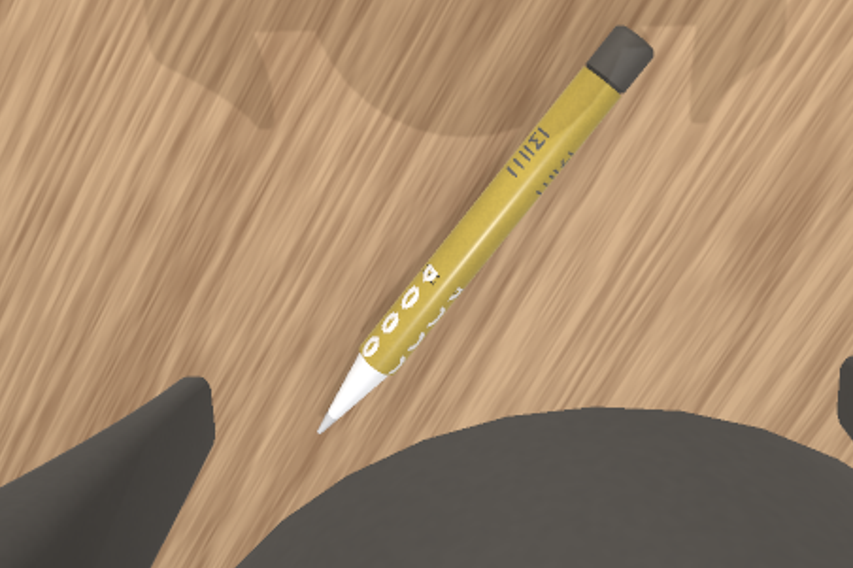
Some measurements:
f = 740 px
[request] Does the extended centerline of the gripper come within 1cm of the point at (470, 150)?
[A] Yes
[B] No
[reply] [B]
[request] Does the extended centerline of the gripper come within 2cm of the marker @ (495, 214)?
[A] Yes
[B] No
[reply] [A]
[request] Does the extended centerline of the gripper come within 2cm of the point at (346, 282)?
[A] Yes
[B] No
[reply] [B]
